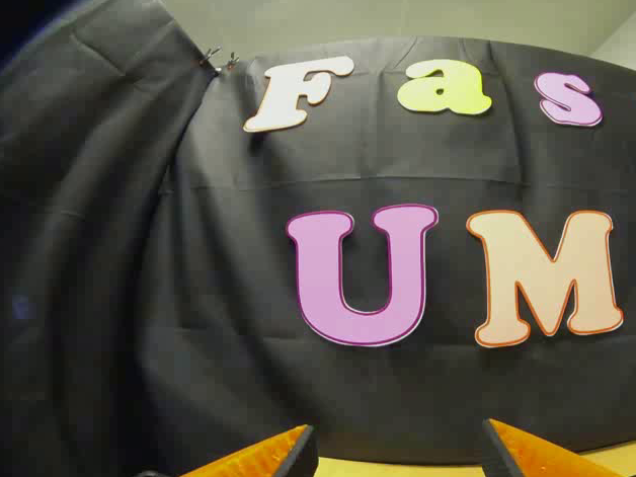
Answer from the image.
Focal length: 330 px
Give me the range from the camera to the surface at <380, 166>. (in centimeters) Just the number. 69.7
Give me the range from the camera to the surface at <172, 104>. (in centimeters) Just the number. 78.6
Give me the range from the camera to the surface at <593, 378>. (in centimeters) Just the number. 40.8
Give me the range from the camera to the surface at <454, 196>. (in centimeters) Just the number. 62.7
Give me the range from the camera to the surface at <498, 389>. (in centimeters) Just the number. 50.4
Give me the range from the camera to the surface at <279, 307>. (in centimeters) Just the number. 68.2
